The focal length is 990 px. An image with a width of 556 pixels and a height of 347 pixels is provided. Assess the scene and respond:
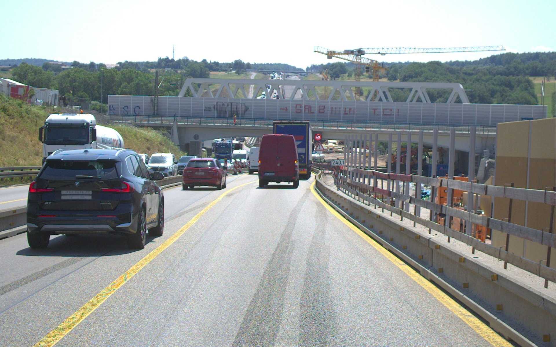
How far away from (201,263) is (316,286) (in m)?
2.92

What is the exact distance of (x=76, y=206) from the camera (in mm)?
14837

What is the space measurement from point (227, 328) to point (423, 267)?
4.91 meters

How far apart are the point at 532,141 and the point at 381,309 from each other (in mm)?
25055

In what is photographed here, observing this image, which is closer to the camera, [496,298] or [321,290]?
[496,298]

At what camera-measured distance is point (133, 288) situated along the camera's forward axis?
11.5 m

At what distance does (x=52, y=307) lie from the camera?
1003 centimetres

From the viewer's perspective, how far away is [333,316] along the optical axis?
9.58 metres

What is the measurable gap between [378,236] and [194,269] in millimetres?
6721

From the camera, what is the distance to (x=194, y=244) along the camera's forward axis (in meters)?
17.4

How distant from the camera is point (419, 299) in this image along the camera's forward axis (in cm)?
1090

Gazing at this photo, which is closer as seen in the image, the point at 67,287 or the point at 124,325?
the point at 124,325

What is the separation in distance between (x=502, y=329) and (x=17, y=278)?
634cm

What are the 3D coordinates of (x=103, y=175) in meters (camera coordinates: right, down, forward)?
(-2.57, 0.08, 14.82)

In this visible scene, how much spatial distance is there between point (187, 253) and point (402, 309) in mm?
6083

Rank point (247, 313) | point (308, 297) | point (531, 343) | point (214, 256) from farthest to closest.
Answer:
point (214, 256), point (308, 297), point (247, 313), point (531, 343)

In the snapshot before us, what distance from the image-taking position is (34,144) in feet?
257

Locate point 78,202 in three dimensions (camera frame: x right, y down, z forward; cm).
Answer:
(-291, 48, 1460)

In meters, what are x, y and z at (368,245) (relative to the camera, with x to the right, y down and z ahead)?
(1.62, 1.32, 17.41)

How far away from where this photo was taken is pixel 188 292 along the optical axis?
11324 mm

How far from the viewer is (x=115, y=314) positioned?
9.59 metres

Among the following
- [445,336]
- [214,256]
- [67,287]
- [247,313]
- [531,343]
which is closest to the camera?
[531,343]

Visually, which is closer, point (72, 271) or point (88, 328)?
point (88, 328)
